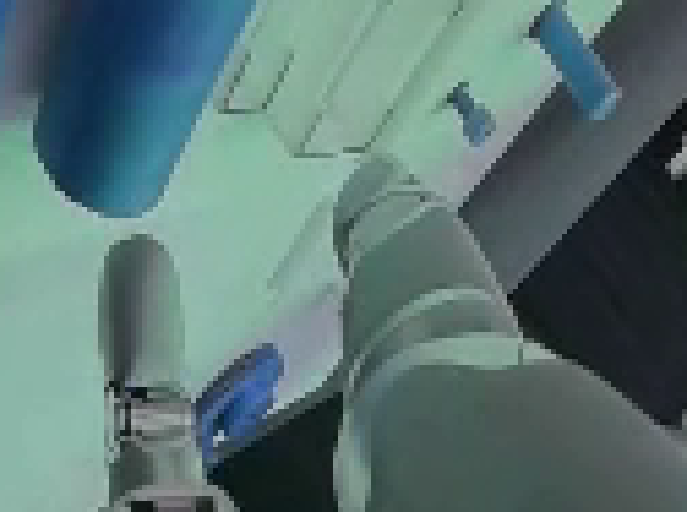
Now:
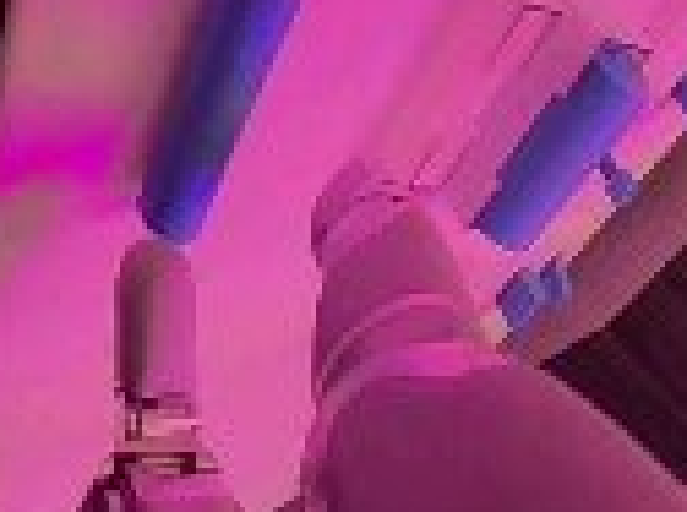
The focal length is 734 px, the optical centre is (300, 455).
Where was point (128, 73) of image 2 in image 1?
out of view
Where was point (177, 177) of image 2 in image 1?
out of view
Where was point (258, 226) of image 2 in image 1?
hidden
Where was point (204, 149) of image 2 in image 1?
out of view
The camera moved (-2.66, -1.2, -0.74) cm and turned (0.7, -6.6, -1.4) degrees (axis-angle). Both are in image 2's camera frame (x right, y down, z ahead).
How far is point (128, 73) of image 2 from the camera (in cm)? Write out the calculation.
In image 1: out of view, so can't triangulate
Depth by eye ~ 12.0 cm
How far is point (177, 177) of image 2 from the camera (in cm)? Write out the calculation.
In image 1: out of view, so can't triangulate
Depth by eye ~ 12.9 cm
